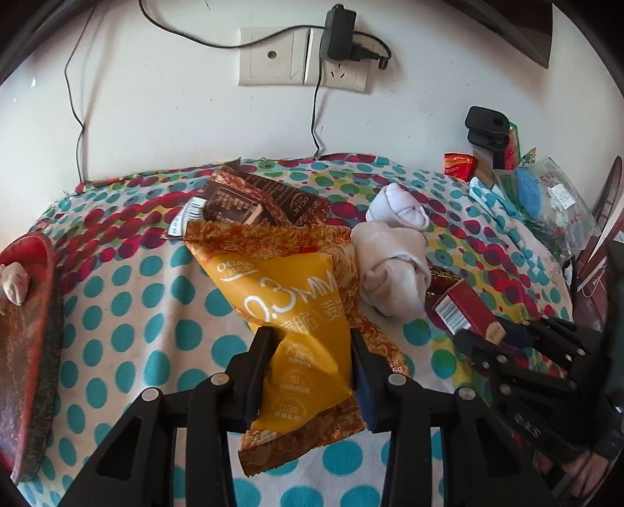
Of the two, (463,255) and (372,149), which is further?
(372,149)

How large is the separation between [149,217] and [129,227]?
0.088ft

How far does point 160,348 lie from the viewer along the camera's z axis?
0.427 feet

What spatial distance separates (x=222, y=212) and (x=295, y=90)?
0.725 feet

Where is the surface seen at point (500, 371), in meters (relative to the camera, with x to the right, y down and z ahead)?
(0.120, 0.064, 0.102)

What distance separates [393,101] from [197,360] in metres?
0.40

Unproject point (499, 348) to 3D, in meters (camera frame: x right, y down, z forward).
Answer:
(0.134, 0.055, 0.121)

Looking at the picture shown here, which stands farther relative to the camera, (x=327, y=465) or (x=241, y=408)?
(x=327, y=465)

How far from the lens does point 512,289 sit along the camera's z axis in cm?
19.7

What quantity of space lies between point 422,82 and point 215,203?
352mm

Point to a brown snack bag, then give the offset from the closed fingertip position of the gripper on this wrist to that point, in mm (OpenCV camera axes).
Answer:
(265,203), offset (-30, -82, 36)

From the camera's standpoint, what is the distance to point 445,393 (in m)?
0.07

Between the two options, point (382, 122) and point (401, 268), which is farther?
point (382, 122)

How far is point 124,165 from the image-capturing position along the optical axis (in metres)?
0.27

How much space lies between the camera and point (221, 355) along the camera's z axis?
14.7 centimetres

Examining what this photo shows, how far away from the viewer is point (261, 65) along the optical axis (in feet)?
0.70

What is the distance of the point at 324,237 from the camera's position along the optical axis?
159 millimetres

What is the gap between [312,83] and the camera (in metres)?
0.24
